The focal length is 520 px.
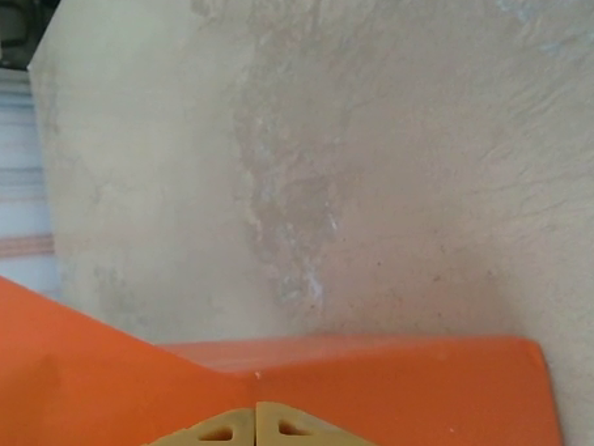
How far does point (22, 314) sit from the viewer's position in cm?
12.8

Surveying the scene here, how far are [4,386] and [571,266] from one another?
19.8 centimetres

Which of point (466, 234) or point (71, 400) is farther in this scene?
point (466, 234)

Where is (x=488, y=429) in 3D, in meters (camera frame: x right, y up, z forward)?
(0.067, -0.073, 0.184)

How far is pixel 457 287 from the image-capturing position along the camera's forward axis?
24.3cm

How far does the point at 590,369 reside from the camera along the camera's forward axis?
20.3 cm

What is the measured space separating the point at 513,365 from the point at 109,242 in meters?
0.466

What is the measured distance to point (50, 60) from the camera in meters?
0.676

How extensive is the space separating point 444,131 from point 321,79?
8.8 cm

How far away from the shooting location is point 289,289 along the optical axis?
1.091 feet

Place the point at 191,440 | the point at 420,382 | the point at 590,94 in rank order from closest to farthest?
1. the point at 191,440
2. the point at 420,382
3. the point at 590,94

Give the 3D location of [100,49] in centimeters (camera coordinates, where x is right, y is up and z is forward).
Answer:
(-21.1, 18.6, 54.2)

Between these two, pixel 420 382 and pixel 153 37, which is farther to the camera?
pixel 153 37

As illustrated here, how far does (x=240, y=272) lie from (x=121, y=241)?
0.715 feet

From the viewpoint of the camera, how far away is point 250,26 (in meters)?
0.345

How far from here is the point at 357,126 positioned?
0.281 meters

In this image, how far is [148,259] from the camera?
19.20 inches

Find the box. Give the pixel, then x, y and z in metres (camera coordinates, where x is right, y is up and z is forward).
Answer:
[416,404], at (0.038, -0.058, 0.165)
